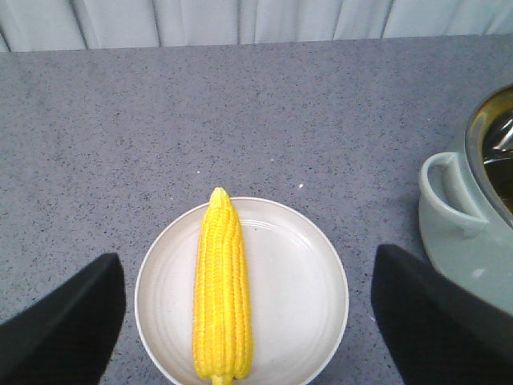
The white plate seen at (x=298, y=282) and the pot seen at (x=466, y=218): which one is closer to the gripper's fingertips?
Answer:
The pot
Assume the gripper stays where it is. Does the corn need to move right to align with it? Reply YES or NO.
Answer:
YES
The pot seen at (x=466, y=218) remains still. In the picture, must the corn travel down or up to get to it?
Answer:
Up
